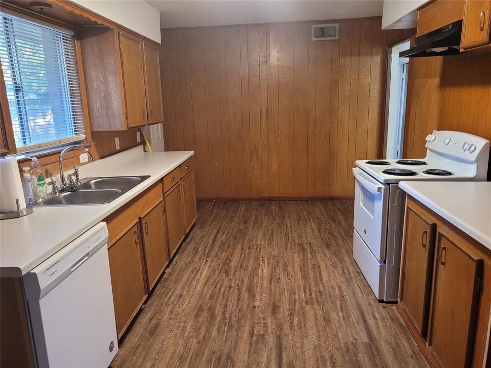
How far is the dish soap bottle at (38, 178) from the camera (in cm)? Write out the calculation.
Endpoints: (34, 156), (41, 200)
Real size ≈ 27.6 cm
Size in the image = sqrt((41 - 34)^2 + (200 - 156)^2) = 45 px
Focal length ≈ 370 px
Distance = focal length * real size / size in the image = 370 * 27.6 / 45 = 226.9 cm
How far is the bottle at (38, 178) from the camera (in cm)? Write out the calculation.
Endpoints: (34, 156), (41, 200)
Real size ≈ 27.7 cm
Size in the image = sqrt((41 - 34)^2 + (200 - 156)^2) = 45 px
Distance = focal length * real size / size in the image = 370 * 27.7 / 45 = 227.8 cm
